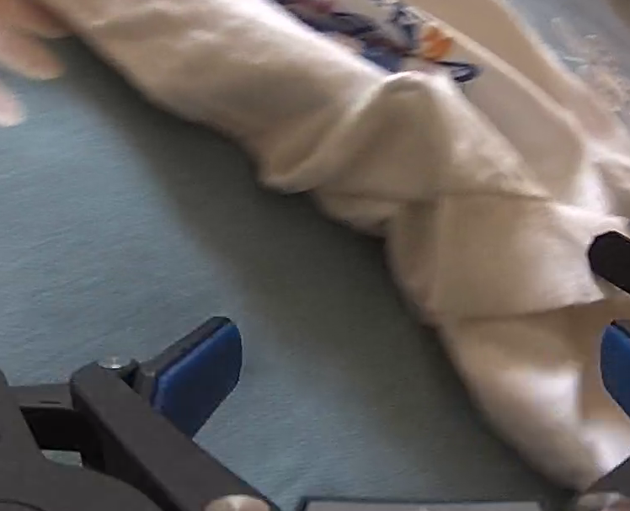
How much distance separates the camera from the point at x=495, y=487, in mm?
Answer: Approx. 209 mm
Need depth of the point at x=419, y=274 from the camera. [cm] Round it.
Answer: Approx. 22 cm
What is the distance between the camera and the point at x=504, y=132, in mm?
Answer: Approx. 325 mm
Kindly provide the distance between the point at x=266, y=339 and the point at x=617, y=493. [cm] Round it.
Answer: Approx. 14 cm
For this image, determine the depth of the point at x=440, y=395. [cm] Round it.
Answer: Approx. 22 cm
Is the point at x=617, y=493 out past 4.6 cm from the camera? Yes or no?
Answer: Yes
